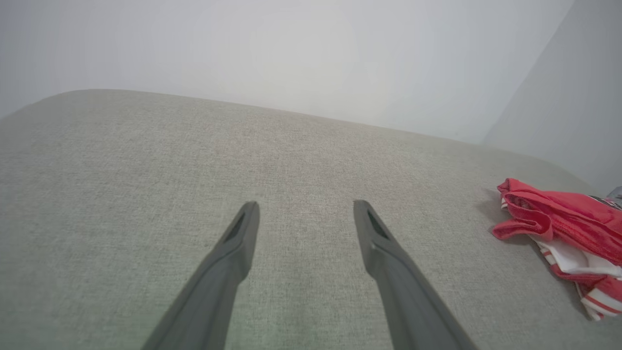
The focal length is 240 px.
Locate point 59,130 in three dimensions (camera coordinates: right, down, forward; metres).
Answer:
(-0.291, -0.065, 0.258)

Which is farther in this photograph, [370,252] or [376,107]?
[376,107]

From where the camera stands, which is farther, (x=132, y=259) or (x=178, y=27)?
(x=178, y=27)

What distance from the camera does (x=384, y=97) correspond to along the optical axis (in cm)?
61.5

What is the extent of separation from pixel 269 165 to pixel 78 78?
55.7cm

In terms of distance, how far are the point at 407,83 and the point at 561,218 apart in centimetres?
46.4

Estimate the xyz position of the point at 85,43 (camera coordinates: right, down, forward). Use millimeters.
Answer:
(-465, -293, 455)

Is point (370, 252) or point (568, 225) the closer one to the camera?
point (370, 252)

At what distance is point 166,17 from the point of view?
458 millimetres

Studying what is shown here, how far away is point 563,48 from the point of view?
1.896 feet

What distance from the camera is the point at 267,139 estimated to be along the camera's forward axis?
304 millimetres

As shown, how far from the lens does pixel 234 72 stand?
537 millimetres

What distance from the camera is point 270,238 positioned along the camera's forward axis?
0.19 metres

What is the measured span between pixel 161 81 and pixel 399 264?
2.083 feet

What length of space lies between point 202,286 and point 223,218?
5.58 inches

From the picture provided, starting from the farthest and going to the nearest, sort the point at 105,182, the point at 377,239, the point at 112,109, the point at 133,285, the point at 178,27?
the point at 178,27
the point at 112,109
the point at 105,182
the point at 133,285
the point at 377,239

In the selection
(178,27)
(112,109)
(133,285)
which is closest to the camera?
(133,285)

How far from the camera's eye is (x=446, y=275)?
0.658ft

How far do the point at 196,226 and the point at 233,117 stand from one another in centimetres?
20.9

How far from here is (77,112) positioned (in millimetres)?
295

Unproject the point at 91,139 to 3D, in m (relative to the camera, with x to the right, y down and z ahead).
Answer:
(-0.241, -0.051, 0.249)

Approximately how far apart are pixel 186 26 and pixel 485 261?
63.4cm

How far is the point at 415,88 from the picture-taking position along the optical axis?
1.982ft
